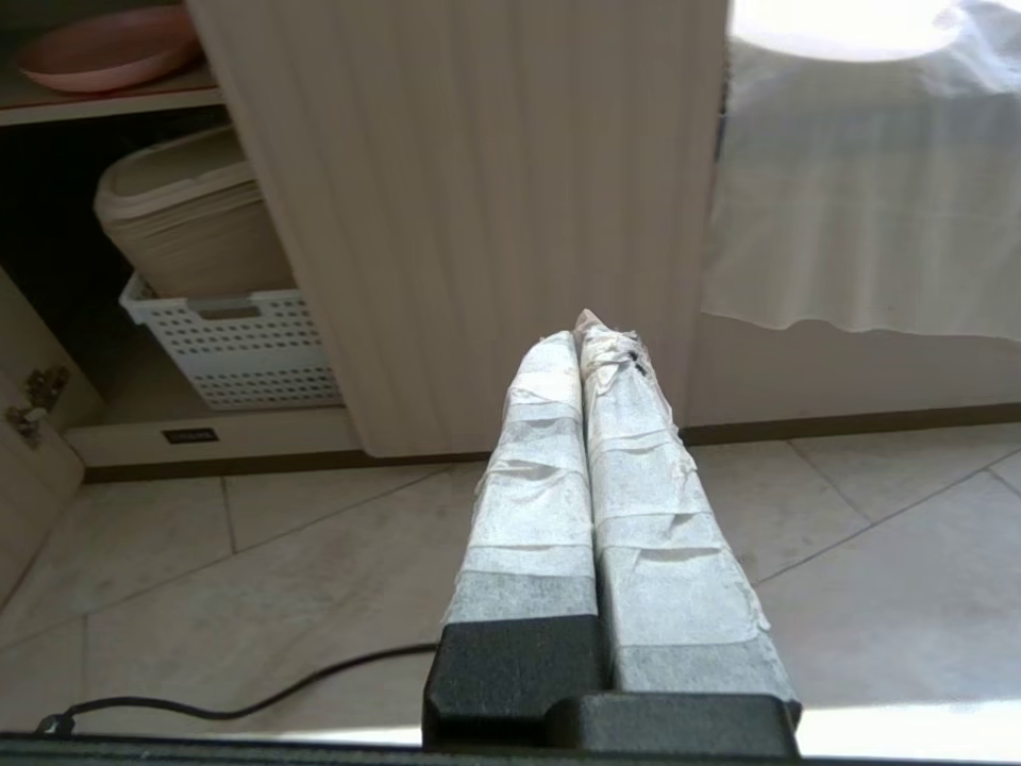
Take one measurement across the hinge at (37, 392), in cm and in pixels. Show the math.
Physical span ~ 9.1 cm
Opposite edges: (19, 433), (50, 367)
Span in the image = sqrt((50 - 19)**2 + (433 - 367)**2) = 73 px
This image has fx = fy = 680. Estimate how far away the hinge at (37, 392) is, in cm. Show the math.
Distance = focal length * physical span / span in the image = 680 * 9.1 / 73 = 84.8 cm
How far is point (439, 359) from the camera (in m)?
0.77
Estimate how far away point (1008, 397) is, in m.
0.85
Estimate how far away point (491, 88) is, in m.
0.55
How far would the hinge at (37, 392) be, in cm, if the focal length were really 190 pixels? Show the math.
Distance = focal length * physical span / span in the image = 190 * 9.1 / 73 = 23.7 cm
